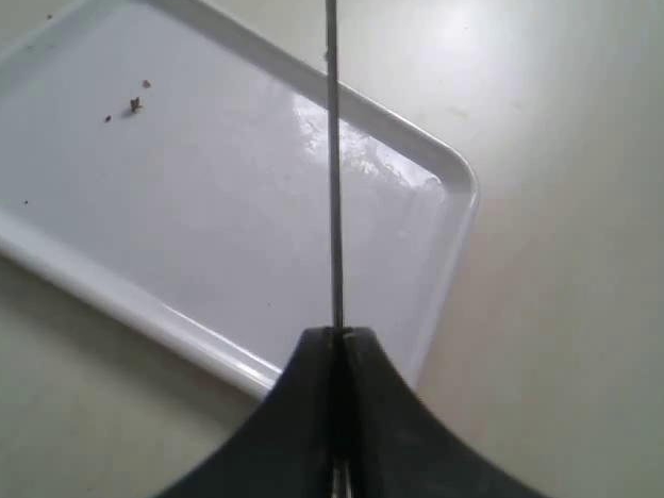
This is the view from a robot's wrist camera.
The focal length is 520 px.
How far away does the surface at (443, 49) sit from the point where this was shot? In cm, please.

39.2 centimetres.

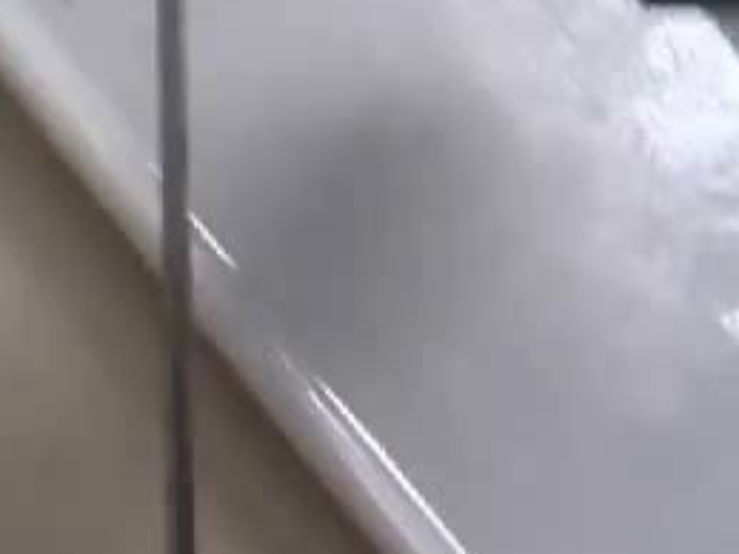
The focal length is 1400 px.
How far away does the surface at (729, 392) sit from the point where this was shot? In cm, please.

33.2 centimetres.

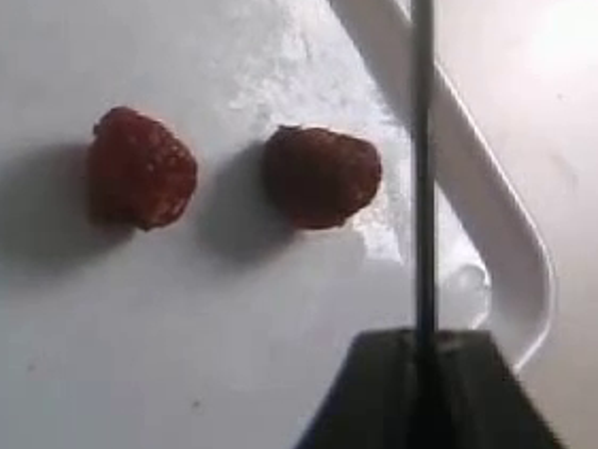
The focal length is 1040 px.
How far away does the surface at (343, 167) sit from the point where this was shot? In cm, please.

25.7 centimetres.

